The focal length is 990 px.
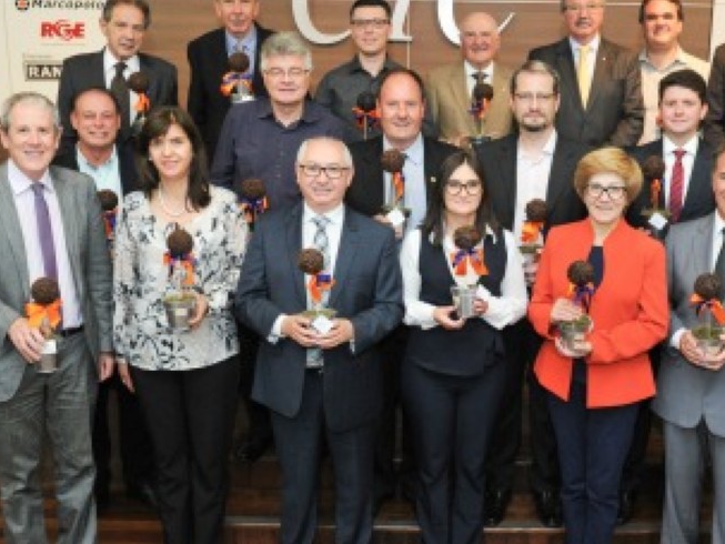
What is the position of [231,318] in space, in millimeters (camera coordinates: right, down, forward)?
(-469, 166, 3611)

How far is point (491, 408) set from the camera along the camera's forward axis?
362 centimetres

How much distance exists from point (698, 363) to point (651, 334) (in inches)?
7.3

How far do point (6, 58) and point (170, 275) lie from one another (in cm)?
555

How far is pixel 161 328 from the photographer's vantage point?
11.4ft

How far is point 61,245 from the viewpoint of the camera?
353 cm

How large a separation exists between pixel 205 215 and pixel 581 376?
1441mm

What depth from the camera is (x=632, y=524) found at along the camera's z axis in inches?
162

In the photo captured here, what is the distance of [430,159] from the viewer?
4.03 metres

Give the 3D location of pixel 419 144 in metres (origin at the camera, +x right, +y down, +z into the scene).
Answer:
(0.23, -0.52, 4.04)

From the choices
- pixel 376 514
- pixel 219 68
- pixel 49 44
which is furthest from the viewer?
pixel 49 44

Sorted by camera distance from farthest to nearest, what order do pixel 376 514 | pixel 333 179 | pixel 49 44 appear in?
pixel 49 44, pixel 376 514, pixel 333 179

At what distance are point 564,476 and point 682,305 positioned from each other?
77cm

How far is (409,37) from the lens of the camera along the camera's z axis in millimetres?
7596

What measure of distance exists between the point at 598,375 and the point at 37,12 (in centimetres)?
633

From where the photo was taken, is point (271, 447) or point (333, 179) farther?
point (271, 447)

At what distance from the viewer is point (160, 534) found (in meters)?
4.28

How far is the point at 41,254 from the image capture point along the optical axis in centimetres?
348

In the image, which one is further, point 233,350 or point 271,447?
point 271,447

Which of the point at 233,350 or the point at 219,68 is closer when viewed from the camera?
the point at 233,350

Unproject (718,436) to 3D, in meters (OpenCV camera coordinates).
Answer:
(1.25, 0.58, 3.37)

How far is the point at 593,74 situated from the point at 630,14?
3.34m

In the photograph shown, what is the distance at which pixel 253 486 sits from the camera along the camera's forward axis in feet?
14.7
